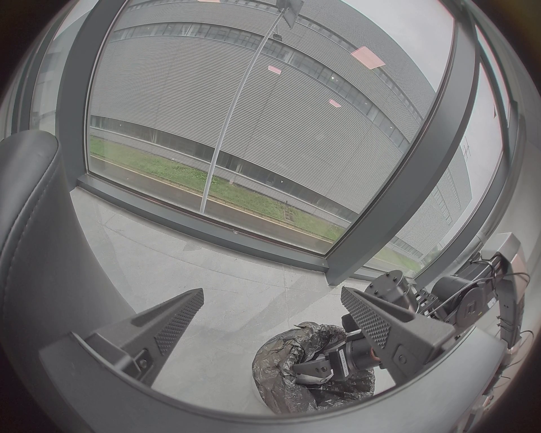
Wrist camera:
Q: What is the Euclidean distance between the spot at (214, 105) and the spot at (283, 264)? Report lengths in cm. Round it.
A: 70 centimeters.
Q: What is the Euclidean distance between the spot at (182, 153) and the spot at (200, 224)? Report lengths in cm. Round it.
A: 29 centimeters.
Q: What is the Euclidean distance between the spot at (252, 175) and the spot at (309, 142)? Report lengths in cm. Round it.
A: 23 centimeters.
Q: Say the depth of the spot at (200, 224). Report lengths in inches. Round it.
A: 23 inches.
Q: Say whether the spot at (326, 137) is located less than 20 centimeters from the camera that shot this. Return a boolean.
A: False
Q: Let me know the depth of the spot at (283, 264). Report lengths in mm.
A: 675 millimeters.
